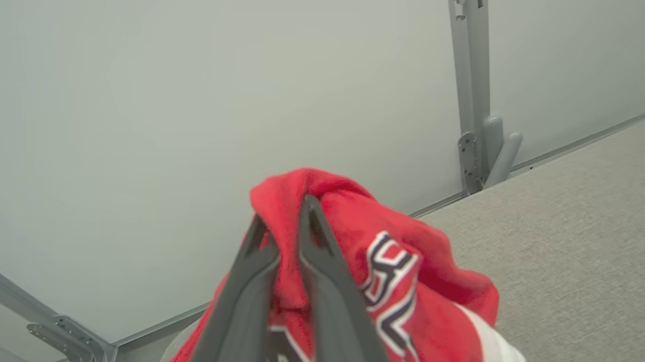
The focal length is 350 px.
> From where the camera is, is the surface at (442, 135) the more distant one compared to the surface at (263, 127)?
Yes
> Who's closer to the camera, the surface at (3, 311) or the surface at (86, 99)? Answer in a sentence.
Comparing the surface at (3, 311) and the surface at (86, 99), the smaller distance from the camera belongs to the surface at (86, 99).
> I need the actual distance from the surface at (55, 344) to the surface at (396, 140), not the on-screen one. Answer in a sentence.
distance from the surface at (55, 344) to the surface at (396, 140) is roughly 77.4 cm
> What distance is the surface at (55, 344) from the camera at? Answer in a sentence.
From where the picture was taken, the surface at (55, 344) is about 61.7 cm away.
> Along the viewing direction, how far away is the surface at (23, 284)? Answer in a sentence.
The range from the camera to the surface at (23, 284) is 54.3 cm.
